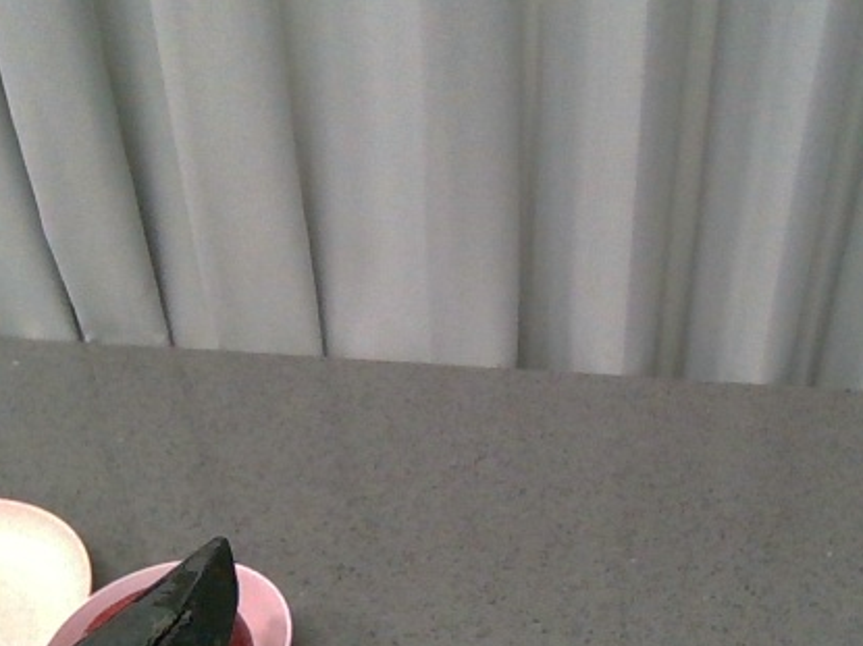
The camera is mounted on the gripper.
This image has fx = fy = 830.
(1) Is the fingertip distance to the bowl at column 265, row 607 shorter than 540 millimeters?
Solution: Yes
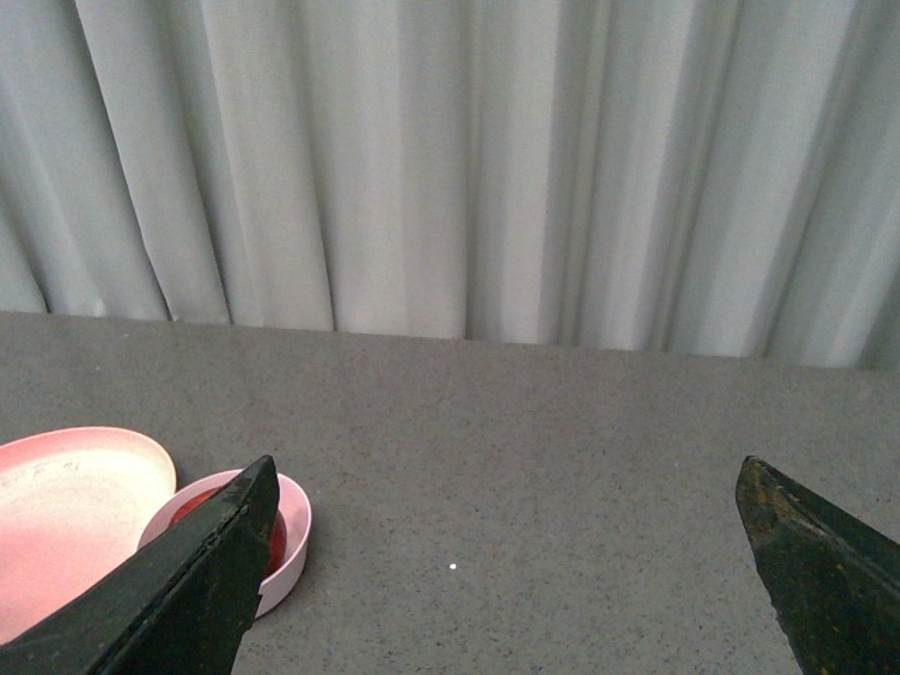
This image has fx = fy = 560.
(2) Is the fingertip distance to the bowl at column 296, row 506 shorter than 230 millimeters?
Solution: No
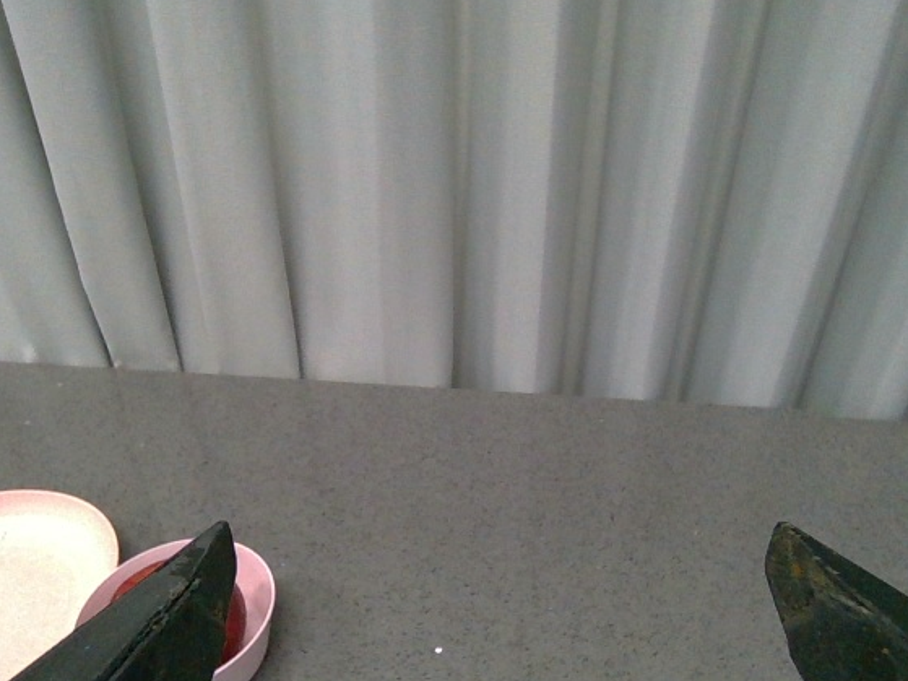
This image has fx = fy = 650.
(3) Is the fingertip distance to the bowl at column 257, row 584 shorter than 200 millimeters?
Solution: No
